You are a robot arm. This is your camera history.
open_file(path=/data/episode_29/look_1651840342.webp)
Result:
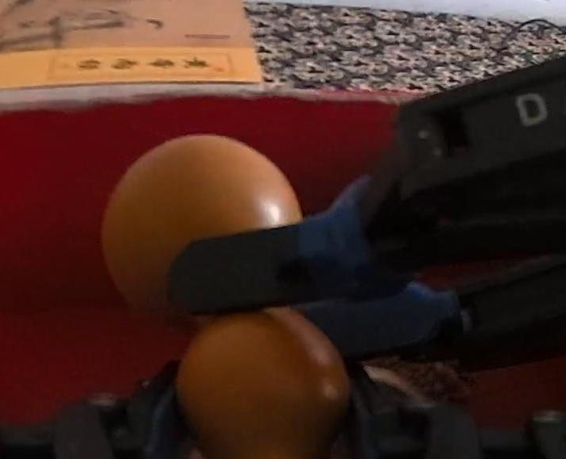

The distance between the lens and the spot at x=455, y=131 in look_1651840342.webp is 9.2 cm.
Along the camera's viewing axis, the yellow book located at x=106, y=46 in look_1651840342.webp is 45.7 cm out.
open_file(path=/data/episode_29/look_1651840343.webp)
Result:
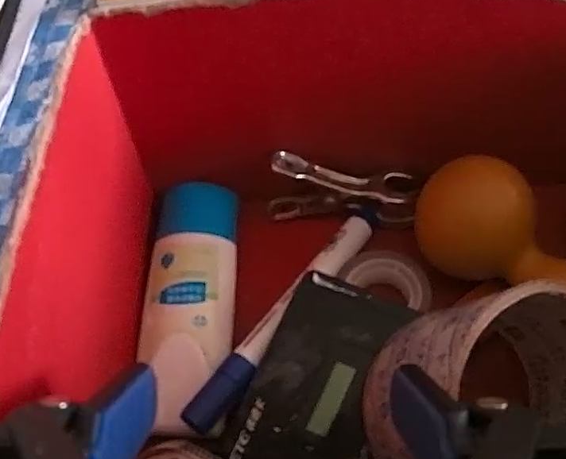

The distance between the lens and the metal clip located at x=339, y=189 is 28.2 cm.
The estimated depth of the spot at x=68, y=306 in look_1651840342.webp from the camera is 28.4 cm.
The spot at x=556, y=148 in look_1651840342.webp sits 8.0 cm from the camera.
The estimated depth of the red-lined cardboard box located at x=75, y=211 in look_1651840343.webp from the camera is 19.4 cm.
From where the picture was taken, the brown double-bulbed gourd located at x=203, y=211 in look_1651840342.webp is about 13.7 cm away.
